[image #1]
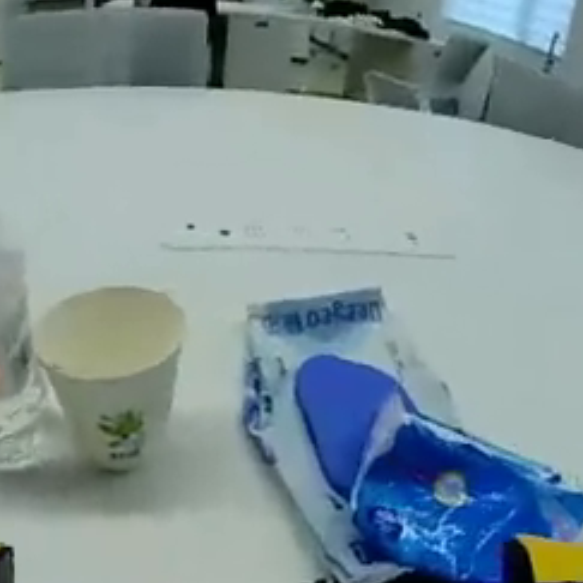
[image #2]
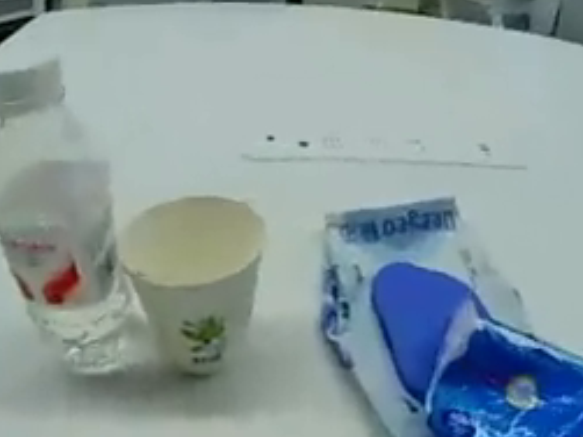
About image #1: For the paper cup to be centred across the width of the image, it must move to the right.
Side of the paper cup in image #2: left.
